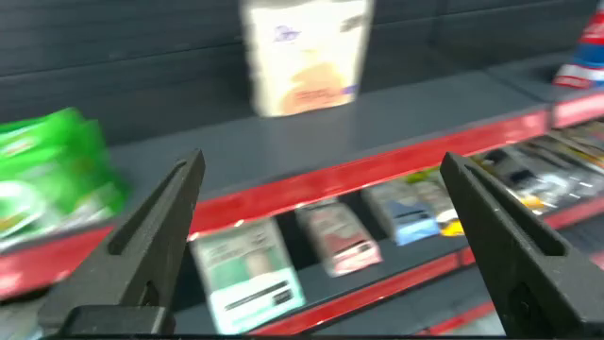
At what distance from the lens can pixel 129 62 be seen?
1.757ft

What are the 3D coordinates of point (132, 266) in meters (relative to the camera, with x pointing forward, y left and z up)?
(0.081, 0.045, -0.024)

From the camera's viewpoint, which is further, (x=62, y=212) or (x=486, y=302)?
(x=486, y=302)

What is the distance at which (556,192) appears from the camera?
844mm

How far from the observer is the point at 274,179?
0.383 meters

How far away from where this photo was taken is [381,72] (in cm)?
58.7

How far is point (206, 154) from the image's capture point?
41.3 cm

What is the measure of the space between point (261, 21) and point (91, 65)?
342 mm

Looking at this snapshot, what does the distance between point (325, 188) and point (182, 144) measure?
20.9cm

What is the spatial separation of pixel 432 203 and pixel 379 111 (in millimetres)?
461

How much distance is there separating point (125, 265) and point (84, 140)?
0.274 m

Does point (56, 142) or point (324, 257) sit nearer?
point (56, 142)

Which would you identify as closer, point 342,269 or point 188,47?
point 188,47

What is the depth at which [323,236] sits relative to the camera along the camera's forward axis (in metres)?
0.777

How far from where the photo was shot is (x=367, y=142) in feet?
1.388

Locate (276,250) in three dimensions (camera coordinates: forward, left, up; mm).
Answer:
(704, 60, -173)

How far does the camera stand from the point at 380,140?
0.426 metres

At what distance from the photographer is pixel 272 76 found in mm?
427

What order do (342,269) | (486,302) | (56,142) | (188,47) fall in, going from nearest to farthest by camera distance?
(56,142) → (188,47) → (342,269) → (486,302)

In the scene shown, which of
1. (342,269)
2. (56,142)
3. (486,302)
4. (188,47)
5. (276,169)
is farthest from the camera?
(486,302)

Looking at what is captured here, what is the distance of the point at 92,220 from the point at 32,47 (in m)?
0.354

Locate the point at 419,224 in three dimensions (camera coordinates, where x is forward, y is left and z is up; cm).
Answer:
(78.9, -29.9, -12.6)

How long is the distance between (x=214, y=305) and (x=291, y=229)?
0.929 ft
